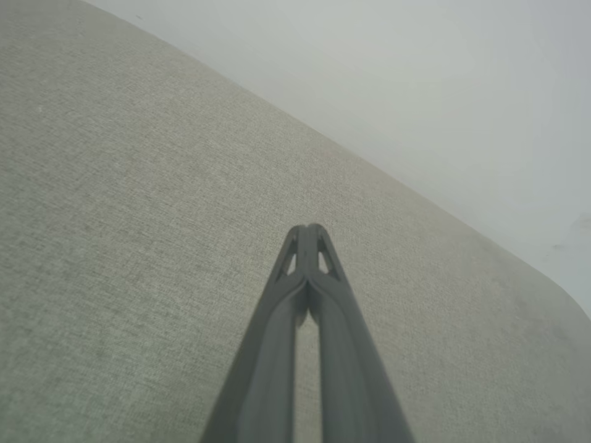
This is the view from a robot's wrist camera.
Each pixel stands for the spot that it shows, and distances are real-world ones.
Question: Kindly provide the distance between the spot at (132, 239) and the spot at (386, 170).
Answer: 61.3 cm

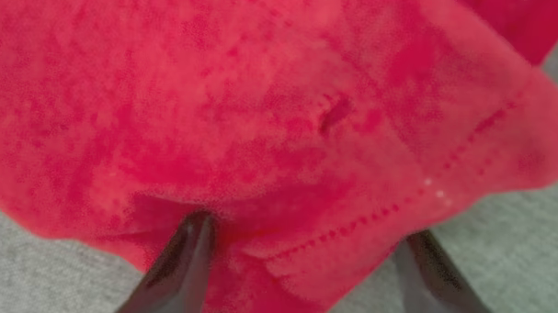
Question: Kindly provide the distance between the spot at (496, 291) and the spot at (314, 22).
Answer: 6.3 cm

